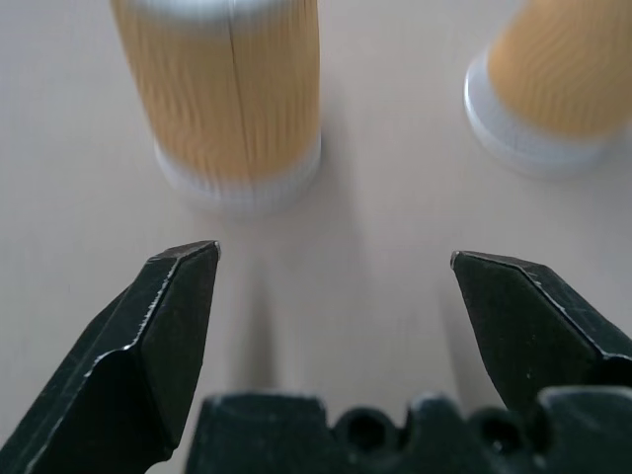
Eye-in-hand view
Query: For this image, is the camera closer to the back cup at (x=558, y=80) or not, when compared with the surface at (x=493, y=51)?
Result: yes
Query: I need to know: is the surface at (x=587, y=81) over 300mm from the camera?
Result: no
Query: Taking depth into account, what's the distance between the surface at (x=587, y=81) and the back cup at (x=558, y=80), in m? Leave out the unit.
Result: 0.010
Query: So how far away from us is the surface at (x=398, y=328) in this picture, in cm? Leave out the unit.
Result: 14.6
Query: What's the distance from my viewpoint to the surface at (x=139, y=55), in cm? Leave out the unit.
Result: 10.9
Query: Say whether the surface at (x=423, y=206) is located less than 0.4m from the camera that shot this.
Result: yes
